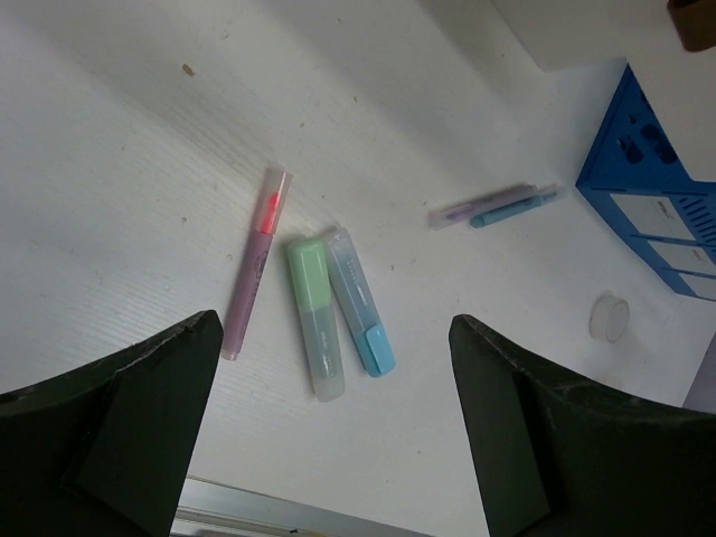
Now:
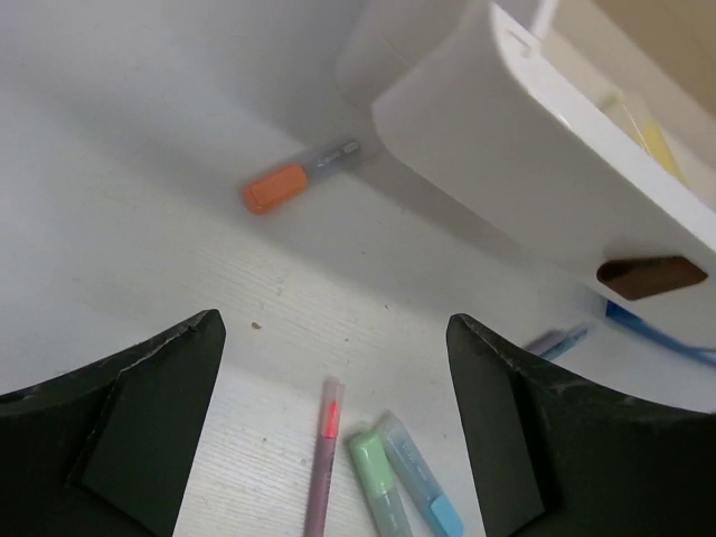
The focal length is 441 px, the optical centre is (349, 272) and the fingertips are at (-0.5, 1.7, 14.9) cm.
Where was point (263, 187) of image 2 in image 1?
out of view
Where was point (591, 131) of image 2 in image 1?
out of view
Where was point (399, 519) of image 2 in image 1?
[330, 339]
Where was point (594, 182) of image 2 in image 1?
out of view
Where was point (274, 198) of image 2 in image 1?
out of view
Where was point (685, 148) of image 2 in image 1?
out of view
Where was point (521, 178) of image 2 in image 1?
out of view
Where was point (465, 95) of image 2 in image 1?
out of view
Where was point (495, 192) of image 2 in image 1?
out of view
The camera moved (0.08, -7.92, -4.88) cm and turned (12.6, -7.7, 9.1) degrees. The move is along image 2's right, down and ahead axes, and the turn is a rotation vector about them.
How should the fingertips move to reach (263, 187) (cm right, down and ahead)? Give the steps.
Same point in image 1: out of view, so can't triangulate
Depth by eye ≈ 30.5 cm
Right of the camera = (x − centre x) × depth ÷ focal length = (263 − 349) × 30.5 ÷ 441 = -5.9 cm
Down from the camera = (y − centre y) × depth ÷ focal length = (187 − 272) × 30.5 ÷ 441 = -5.9 cm
Offset = (right, down, depth) − fingertips = (-5.9, -5.9, 30.5) − (-0.5, 1.7, 14.9) = (-5.4, -7.6, 15.6) cm
Is that point where the fingertips would close? no
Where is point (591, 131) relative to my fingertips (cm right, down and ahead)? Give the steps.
Same point in image 1: out of view, so can't triangulate
Depth by eye ≈ 13.5 cm
Right of the camera = (x − centre x) × depth ÷ focal length = (591 − 349) × 13.5 ÷ 441 = 7.4 cm
Down from the camera = (y − centre y) × depth ÷ focal length = (131 − 272) × 13.5 ÷ 441 = -4.3 cm
Offset = (right, down, depth) − fingertips = (7.4, -4.3, 13.5) − (-0.5, 1.7, 14.9) = (7.9, -6.0, -1.4) cm
Is that point where the fingertips would close? no
